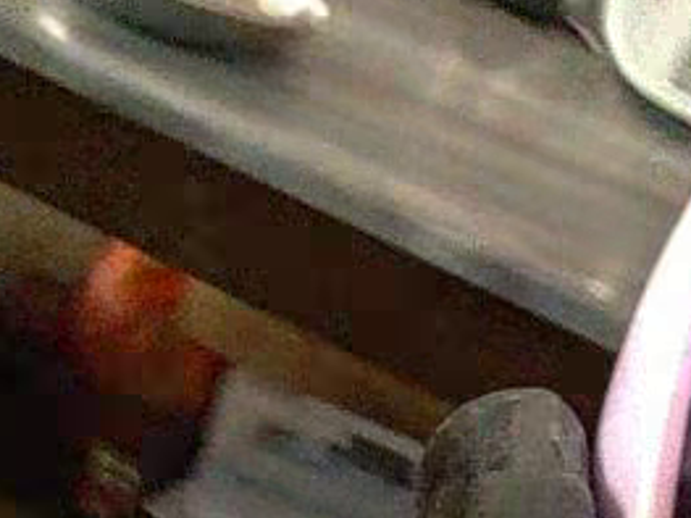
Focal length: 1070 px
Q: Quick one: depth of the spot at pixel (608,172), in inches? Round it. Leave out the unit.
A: 24
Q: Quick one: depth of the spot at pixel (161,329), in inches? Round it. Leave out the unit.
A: 45
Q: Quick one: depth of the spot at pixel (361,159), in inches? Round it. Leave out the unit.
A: 20
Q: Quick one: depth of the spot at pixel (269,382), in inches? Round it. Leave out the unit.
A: 42
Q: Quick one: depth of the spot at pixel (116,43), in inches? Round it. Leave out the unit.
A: 21
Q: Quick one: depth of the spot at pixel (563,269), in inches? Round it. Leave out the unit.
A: 18
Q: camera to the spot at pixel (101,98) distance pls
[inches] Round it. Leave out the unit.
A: 19
